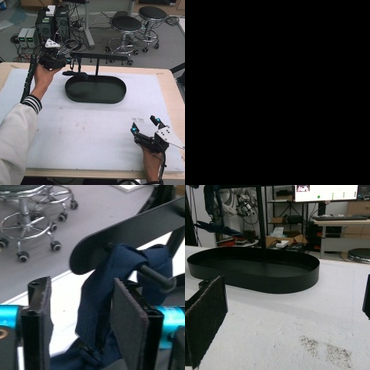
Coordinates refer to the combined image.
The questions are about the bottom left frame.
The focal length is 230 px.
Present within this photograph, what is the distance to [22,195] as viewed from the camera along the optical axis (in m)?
1.120

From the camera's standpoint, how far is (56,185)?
6.239ft

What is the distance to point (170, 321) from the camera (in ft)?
0.268

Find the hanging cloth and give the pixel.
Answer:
(84, 329)

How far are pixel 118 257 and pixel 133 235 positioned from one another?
2.8cm

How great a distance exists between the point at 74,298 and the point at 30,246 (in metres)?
1.226

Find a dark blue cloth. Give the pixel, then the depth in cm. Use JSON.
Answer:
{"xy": [95, 303], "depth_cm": 13.3}

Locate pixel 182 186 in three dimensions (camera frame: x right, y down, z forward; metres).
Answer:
(0.726, -0.747, 2.055)

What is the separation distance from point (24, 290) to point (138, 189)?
146.0 centimetres

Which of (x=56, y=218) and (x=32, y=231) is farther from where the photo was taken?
(x=56, y=218)

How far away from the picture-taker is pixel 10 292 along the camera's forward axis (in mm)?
1204

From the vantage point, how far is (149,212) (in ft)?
0.472

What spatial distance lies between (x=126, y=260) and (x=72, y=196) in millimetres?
1837

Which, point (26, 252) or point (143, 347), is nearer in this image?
point (143, 347)

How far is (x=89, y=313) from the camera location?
0.148 meters

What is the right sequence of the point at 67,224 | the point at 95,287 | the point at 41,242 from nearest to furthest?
the point at 95,287
the point at 41,242
the point at 67,224

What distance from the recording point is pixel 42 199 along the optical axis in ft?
5.674

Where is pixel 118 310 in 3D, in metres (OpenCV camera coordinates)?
(0.010, 0.014, 0.099)

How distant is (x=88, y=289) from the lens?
5.49 inches
